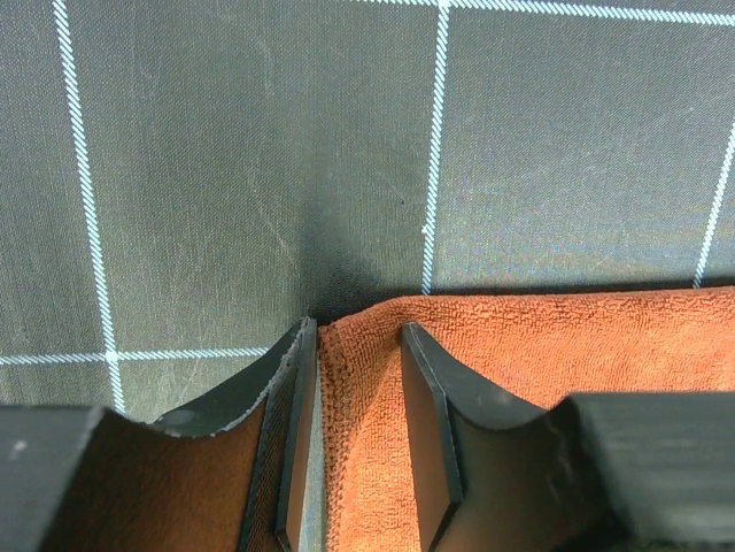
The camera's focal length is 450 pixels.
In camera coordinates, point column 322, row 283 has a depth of 0.149 metres.
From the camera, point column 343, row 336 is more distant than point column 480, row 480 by 0.091 metres.
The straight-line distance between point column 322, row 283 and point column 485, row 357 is 0.062 metres.
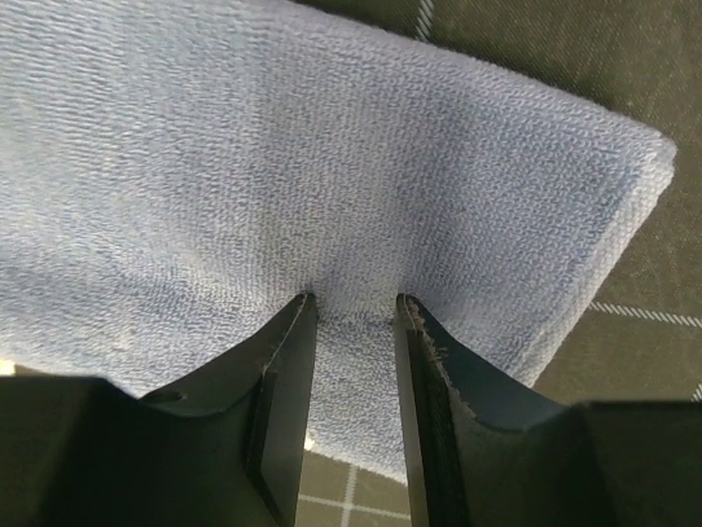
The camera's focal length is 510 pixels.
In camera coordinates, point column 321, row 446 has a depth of 0.164 metres.
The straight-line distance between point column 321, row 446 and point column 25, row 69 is 0.133 metres.
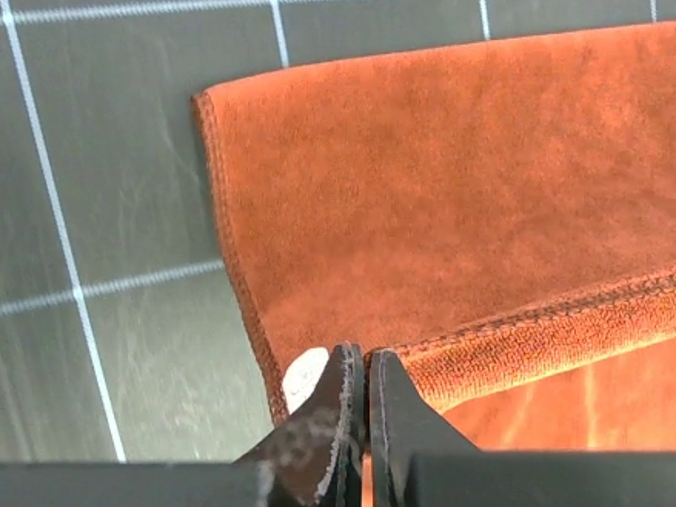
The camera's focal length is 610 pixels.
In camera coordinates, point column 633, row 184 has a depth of 0.294 metres.
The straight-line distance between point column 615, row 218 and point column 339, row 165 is 0.132 metres.
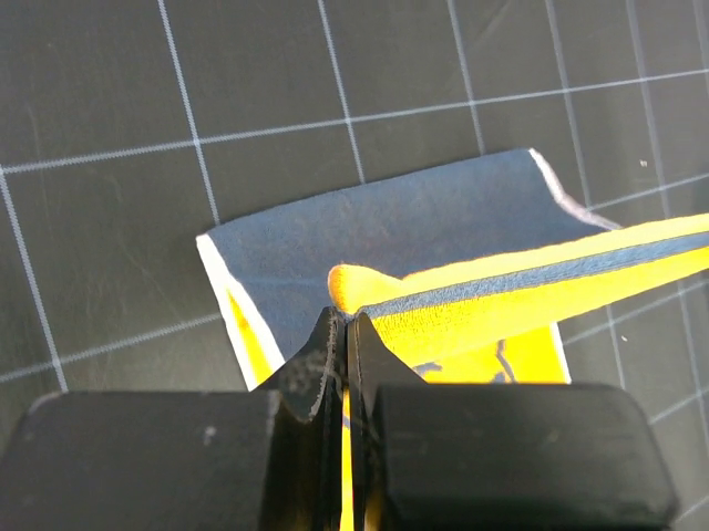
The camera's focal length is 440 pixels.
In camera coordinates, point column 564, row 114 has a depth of 0.383 metres.
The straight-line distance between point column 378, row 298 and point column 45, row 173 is 0.209 metres.
